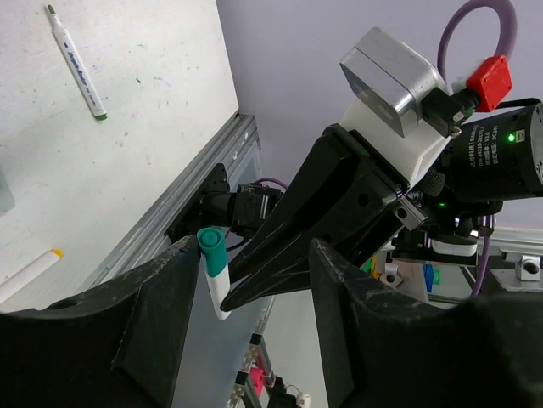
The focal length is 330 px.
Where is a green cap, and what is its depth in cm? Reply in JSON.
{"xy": [212, 242], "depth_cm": 14.7}
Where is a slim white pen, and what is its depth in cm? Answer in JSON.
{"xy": [61, 34], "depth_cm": 31.7}
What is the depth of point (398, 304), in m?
0.07
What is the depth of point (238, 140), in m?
0.73
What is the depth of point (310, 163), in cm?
19.9
